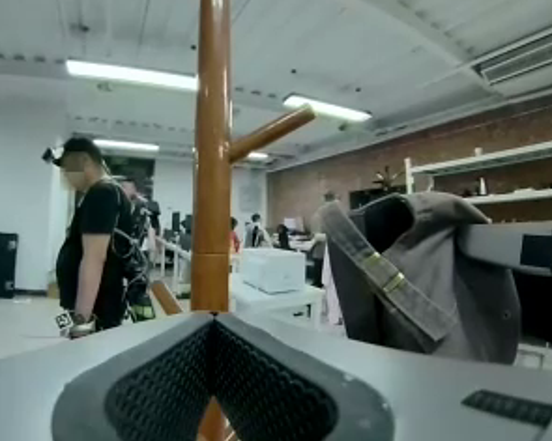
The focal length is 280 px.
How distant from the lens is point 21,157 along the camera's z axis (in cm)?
275.0

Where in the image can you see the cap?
(412, 271)

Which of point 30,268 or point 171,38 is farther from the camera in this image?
point 30,268

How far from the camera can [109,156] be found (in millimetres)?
4068

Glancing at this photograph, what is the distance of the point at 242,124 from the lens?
14.304 feet

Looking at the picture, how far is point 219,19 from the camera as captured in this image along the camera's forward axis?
223mm

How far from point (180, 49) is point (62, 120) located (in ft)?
7.415

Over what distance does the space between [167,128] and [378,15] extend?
147.71 inches

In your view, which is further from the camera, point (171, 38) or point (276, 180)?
point (276, 180)

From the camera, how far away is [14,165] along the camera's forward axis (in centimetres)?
269.9

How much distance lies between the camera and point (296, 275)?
1.915 meters

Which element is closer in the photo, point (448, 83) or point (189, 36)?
point (189, 36)

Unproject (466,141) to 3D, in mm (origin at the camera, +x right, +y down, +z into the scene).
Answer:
(2616, -973, 3533)

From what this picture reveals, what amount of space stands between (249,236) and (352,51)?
2.606m

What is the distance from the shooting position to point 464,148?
3.552 meters

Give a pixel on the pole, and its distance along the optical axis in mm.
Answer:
[214, 113], 222 mm

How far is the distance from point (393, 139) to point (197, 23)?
3.488m

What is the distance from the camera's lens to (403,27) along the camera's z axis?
1830 mm

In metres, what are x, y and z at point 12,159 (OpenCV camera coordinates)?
(-3.484, -0.719, 2.677)
